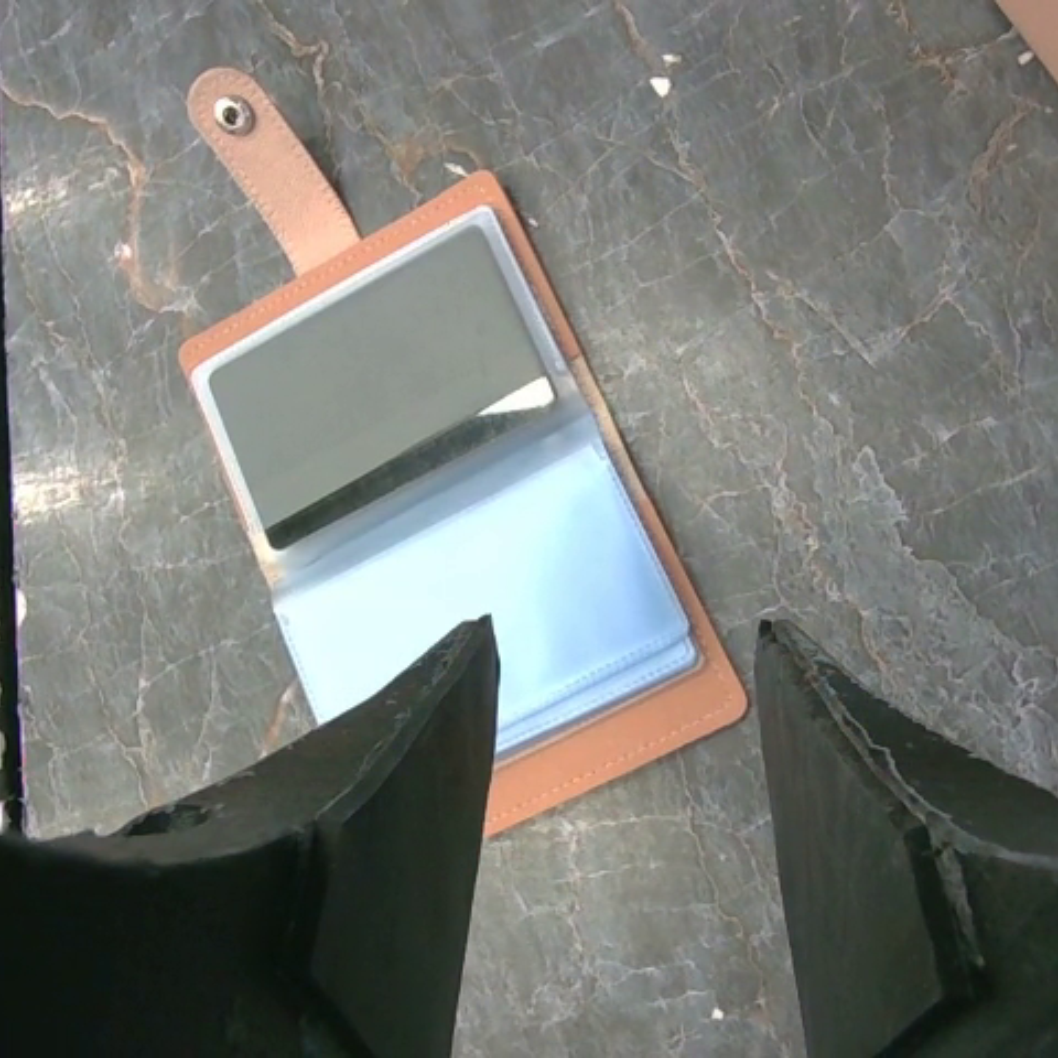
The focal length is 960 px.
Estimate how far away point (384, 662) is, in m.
0.241
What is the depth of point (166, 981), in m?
0.051
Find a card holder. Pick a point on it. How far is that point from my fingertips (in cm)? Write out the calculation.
Where the fingertips would meet: pixel (624, 639), depth ≈ 15.0 cm
Card holder: pixel (512, 530), depth ≈ 23.8 cm
Forward = object depth - fingertip depth = 23.8 - 15.0 = 8.8 cm
Right of the fingertips ≈ -2.9 cm
Down from the fingertips ≈ -1.7 cm
Distance = √(forward² + right² + down²) = √(8.8² + (-2.9)² + (-1.7)²) = 9.4 cm
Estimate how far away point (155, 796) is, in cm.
26.3
